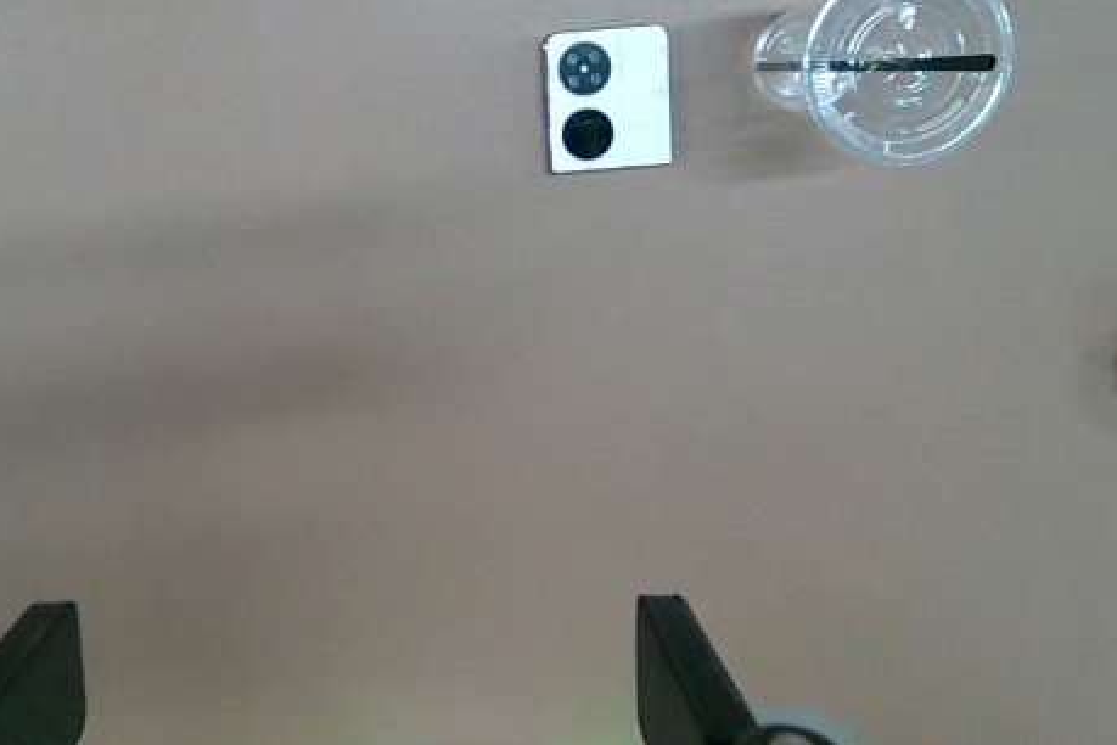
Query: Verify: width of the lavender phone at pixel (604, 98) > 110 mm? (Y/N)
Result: N
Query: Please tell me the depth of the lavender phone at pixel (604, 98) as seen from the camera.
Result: 58.2 cm
